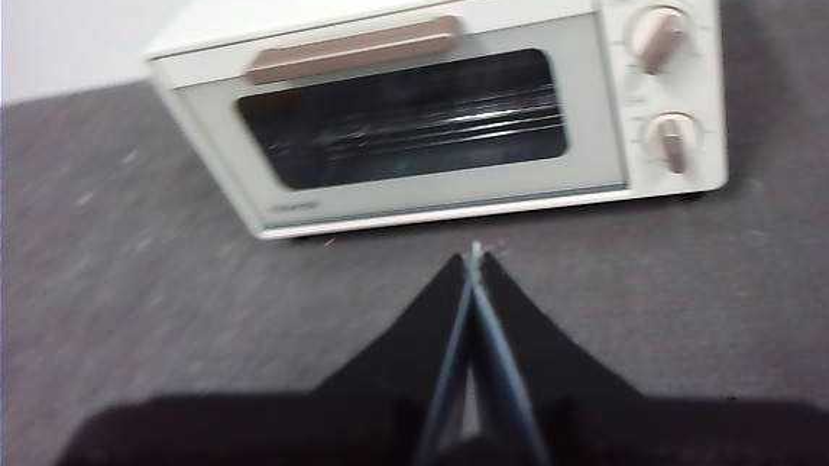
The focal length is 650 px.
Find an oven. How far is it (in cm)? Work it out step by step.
Location: (433, 58)
Endpoints: (153, 78), (718, 16)
Apparent size = sqrt((718 - 153)^2 + (78 - 16)^2) = 568 px
Real size: about 36.1 cm
Depth = focal length * real size / apparent size = 650 * 36.1 / 568 = 41.3 cm
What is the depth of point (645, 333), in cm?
40.3
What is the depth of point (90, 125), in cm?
83.9
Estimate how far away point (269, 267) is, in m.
0.54
